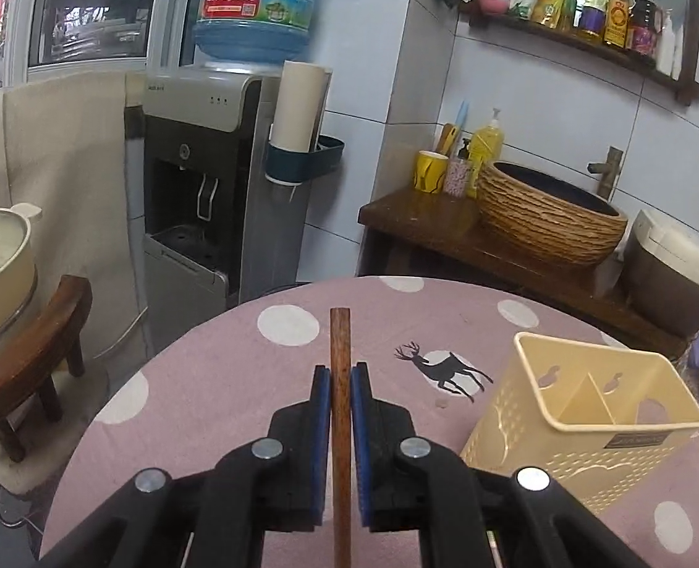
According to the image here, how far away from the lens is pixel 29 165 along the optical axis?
530mm

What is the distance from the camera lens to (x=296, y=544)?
0.700 ft

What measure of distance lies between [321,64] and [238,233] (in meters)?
0.45

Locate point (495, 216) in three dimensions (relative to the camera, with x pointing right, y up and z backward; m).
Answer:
(0.315, 0.146, -0.769)

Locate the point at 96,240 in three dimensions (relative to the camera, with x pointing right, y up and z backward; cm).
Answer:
(-60.7, 10.3, -76.2)

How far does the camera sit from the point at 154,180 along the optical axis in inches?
30.81

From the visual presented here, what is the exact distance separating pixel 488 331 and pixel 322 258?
597mm

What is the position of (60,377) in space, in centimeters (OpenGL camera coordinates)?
(-38.1, -12.6, -38.4)

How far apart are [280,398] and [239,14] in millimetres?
683

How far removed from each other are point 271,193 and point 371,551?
2.309ft

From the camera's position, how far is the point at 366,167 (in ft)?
2.77

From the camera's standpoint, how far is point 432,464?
0.07 meters

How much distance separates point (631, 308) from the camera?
624mm

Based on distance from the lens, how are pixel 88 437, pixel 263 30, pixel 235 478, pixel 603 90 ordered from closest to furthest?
pixel 235 478
pixel 88 437
pixel 263 30
pixel 603 90

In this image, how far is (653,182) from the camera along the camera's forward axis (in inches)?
32.74

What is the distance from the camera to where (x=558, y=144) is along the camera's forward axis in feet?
3.10

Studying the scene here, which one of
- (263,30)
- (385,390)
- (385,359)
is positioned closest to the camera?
(385,390)

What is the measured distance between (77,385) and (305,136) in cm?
55.8

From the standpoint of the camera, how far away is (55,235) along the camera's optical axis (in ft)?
2.13

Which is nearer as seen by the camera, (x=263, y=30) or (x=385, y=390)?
(x=385, y=390)

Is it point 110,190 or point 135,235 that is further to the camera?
point 135,235

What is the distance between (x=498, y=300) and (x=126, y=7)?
3.426ft
